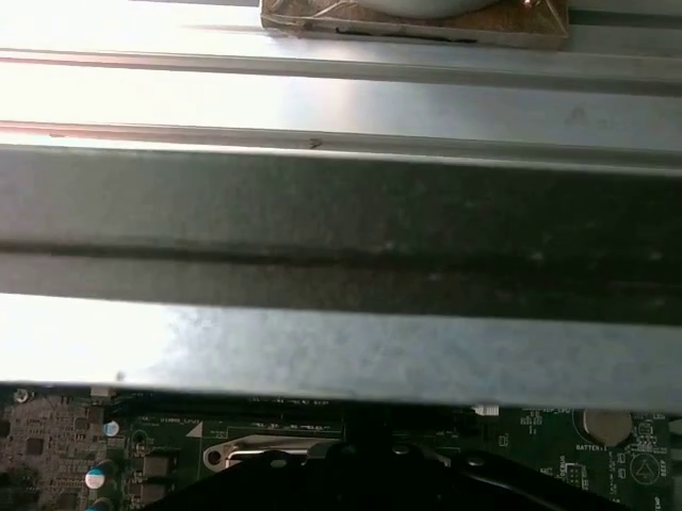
> The spot at x=427, y=441: more than 0.082m from the lens or not?
A. Yes
B. No
A. Yes
> For this image, determine the depth of the spot at x=631, y=91.
A. 0.220m
B. 0.316m
C. 0.456m
A. 0.220m
> Is the spot at x=612, y=492 or is the spot at x=506, y=40 the farther one from the camera?
A. the spot at x=612, y=492
B. the spot at x=506, y=40
B. the spot at x=506, y=40
